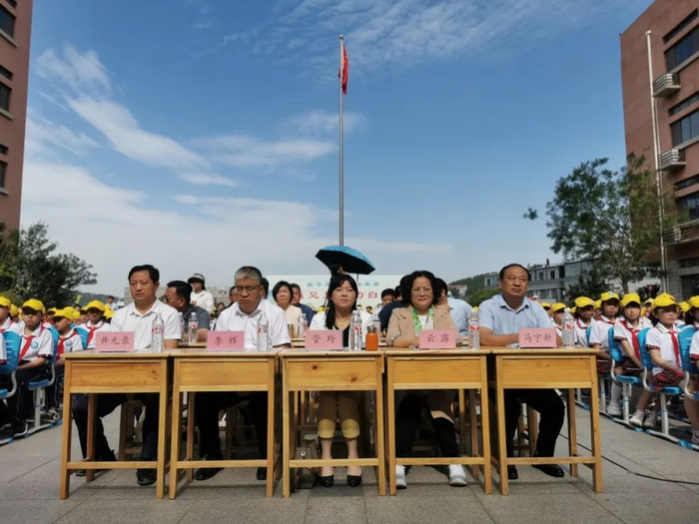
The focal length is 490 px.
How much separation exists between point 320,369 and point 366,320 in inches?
46.1

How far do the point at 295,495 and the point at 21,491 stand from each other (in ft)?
5.67

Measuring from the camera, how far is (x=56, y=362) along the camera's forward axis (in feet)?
18.0

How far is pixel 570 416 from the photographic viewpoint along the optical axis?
3.41m

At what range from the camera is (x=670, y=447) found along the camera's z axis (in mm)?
3979

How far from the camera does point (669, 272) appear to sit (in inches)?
948

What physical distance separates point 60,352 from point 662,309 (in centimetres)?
632

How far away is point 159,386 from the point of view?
299 centimetres

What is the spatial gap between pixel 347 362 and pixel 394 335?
643mm

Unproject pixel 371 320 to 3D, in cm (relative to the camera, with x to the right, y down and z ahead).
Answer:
(17, 44, 366)

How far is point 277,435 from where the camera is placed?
3.41 metres

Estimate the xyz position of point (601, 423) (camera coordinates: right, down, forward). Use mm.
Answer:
(2535, 1627, 4945)

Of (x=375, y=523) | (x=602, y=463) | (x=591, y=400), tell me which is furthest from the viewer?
(x=602, y=463)

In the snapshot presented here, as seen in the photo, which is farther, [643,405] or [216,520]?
[643,405]

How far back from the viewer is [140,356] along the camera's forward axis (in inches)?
118

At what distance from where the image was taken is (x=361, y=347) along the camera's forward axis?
10.6ft

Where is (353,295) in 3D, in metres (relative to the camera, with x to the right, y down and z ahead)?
(0.03, 0.26, 3.77)

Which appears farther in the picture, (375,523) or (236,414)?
(236,414)

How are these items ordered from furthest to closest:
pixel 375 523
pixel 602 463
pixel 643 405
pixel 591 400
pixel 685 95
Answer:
pixel 685 95, pixel 643 405, pixel 602 463, pixel 591 400, pixel 375 523

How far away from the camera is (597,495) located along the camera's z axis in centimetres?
293

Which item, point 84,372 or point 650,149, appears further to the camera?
point 650,149

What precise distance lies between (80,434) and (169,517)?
1.28 meters

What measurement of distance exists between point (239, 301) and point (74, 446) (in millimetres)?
2083
